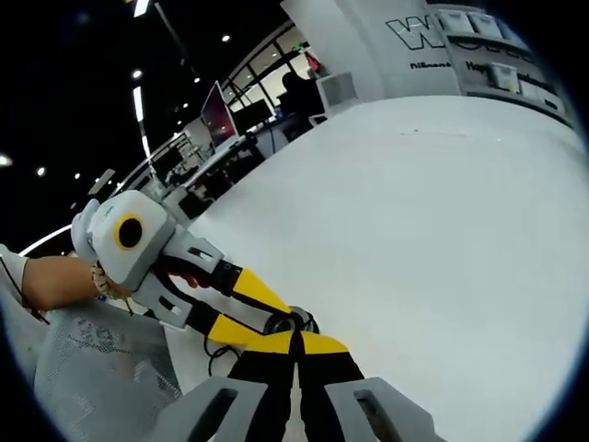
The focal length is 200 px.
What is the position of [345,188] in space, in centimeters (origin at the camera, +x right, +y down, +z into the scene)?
(7.2, -6.8, 27.3)

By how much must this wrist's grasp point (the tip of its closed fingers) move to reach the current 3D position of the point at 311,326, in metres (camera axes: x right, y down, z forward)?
(0.007, 0.005, 0.005)

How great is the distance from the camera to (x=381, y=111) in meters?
0.544

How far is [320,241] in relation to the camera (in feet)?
0.706

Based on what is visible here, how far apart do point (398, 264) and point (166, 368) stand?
30.1 cm

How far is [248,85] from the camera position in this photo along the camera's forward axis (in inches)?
120.06

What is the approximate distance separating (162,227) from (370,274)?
18.1 cm

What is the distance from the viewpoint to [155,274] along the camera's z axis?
0.134m

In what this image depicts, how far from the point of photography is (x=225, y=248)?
30.6 cm

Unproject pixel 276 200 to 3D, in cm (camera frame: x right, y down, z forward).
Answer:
(-3.6, -6.2, 34.7)

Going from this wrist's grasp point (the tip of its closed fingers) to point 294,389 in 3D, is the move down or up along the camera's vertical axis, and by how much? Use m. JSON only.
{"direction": "down", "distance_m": 0.049}

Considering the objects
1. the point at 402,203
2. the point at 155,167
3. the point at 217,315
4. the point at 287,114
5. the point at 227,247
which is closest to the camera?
the point at 217,315

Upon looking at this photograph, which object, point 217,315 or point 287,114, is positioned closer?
point 217,315

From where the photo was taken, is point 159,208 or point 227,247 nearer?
point 159,208

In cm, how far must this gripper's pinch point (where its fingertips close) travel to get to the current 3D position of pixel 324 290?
4.8

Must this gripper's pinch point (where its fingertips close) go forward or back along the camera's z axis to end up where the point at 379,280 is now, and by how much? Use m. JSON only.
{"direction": "forward", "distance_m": 0.022}

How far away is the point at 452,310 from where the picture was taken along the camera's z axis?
9.7cm

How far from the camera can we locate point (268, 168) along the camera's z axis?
0.536 metres

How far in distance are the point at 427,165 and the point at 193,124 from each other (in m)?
5.380

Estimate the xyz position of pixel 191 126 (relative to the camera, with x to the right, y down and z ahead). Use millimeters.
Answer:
(-2681, -2770, 3901)

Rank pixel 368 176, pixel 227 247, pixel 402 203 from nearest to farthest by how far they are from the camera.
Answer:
pixel 402 203, pixel 368 176, pixel 227 247

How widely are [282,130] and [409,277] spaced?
1.956 m

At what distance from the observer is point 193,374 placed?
14.8cm

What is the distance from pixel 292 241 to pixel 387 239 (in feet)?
0.374

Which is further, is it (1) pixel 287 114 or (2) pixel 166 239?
(1) pixel 287 114

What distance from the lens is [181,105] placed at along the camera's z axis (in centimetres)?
299.7

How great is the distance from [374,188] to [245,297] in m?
0.207
